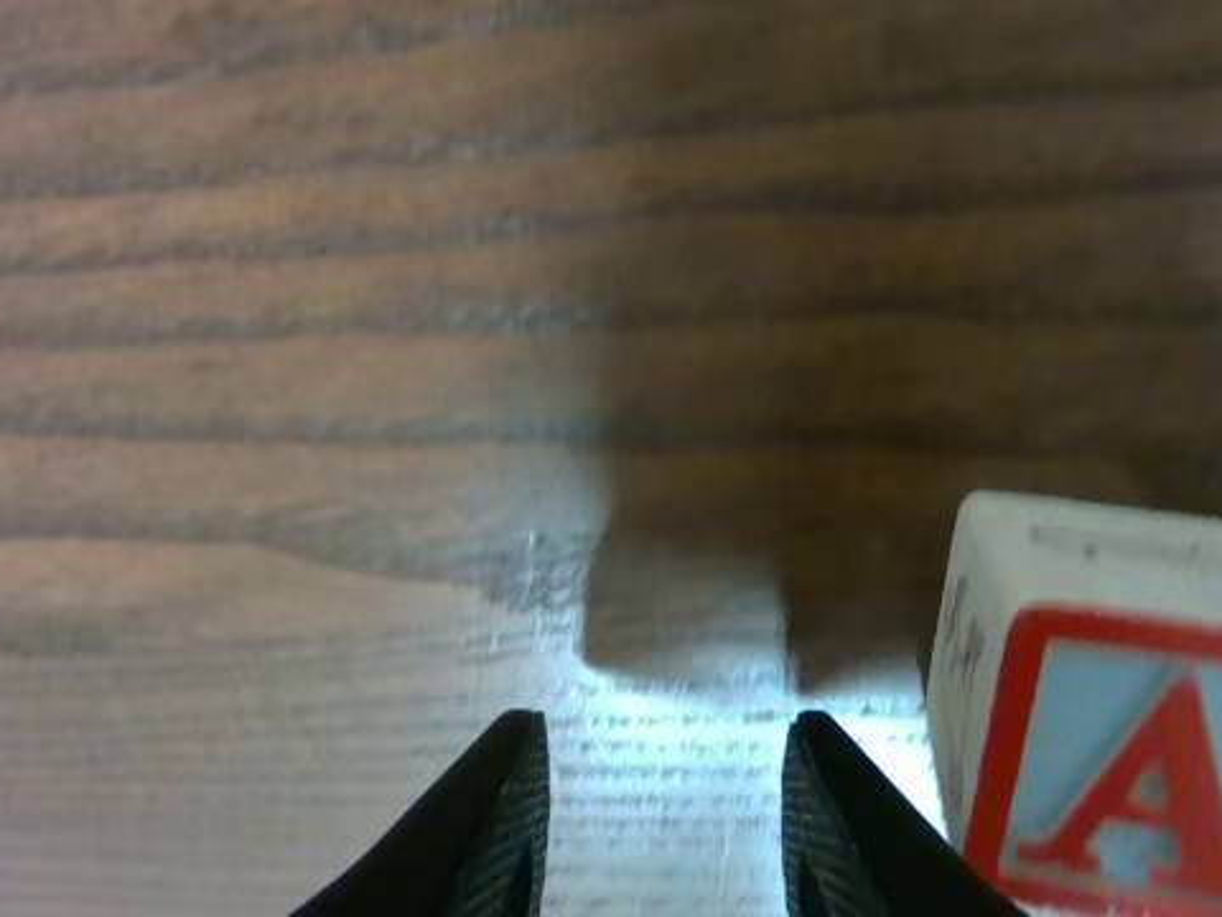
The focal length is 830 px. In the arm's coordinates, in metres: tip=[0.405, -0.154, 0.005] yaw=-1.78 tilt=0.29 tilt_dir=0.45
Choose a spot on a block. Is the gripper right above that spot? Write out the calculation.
Block: at (1169, 691)
Spot straight below the gripper: (669, 693)
Gap right in the image ≈ 0.045 m
Gap up in the image ≈ 0.022 m
Image right, in the arm's axes = (cos(yaw), sin(yaw)) = (cos(-1.78), sin(-1.78)) = (-0.208, -0.978)
Image up, in the arm's axes = (-sin(yaw), cos(yaw)) = (0.978, -0.208)
Move = gap right × image right + gap up × image up = 0.045 × (-0.208, -0.978) + 0.022 × (0.978, -0.208) = (0.012, -0.049) m
New position = tip + move = (0.405, -0.154) + (0.012, -0.049) = (0.417, -0.203) m
Length of the move = √(0.012² + (-0.049)²) = 0.050 m
Lined up (within 0.02 m)? 0.050 ≥ 0.02, so no
